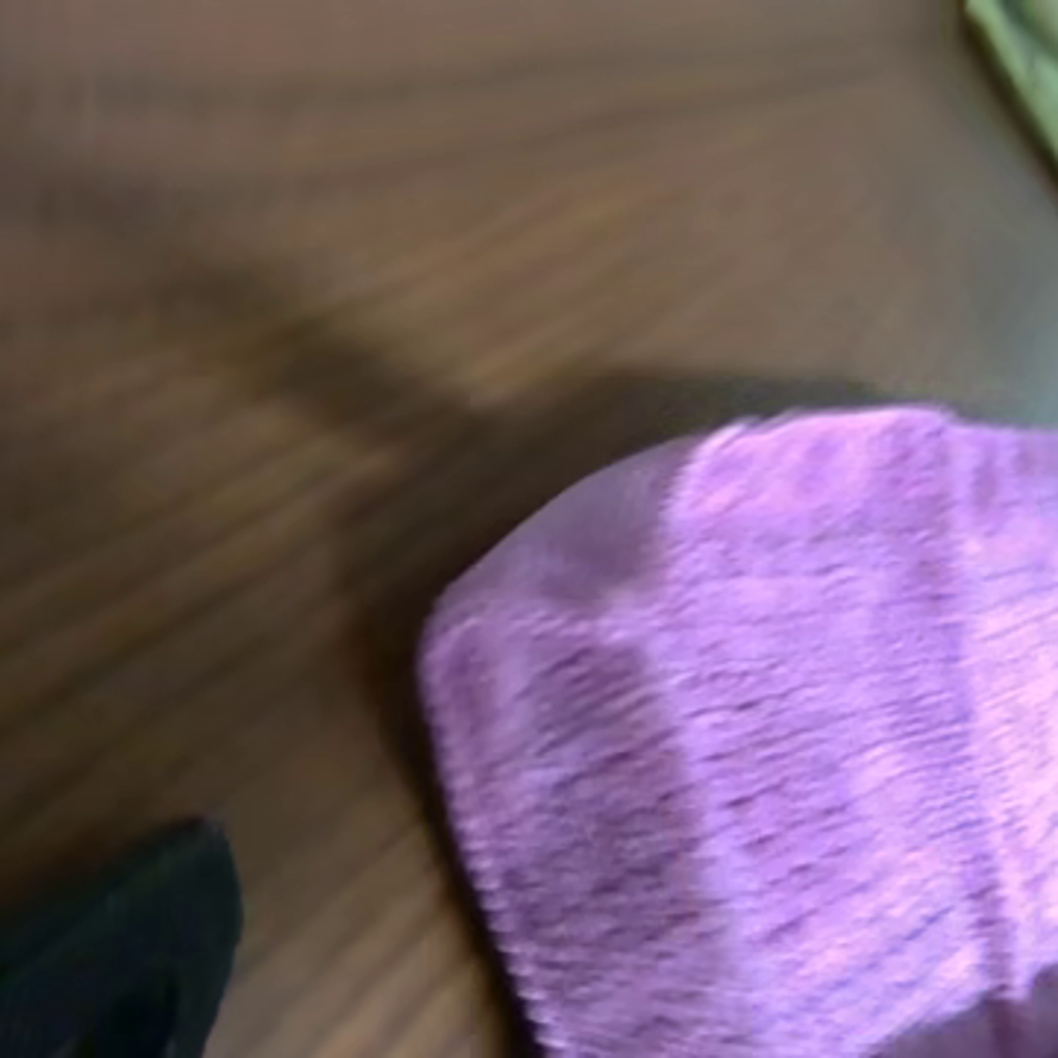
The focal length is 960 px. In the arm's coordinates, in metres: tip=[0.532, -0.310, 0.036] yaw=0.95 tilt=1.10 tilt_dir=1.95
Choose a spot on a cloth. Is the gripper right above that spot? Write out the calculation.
Cloth: at (792, 689)
Spot straight below the gripper: (420, 876)
Gap right in the picture ≈ 0.076 m
Gap up in the picture ≈ 0.037 m
Picture right, in the arm's axes = (cos(yaw), sin(yaw)) = (cos(0.95), sin(0.95)) = (0.582, 0.813)
Picture up, in the arm's axes = (-sin(yaw), cos(yaw)) = (-0.813, 0.582)
Move = gap right * picture right + gap up * picture up = 0.076 * (0.582, 0.813) + 0.037 * (-0.813, 0.582) = (0.014, 0.083) m
Goal = tip + move = (0.532, -0.310) + (0.014, 0.083) = (0.546, -0.227) m
Distance to move = sqrt(0.014^2 + 0.083^2) = 0.084 m
Lined up (within 0.02 m)? 0.084 >= 0.02, so no
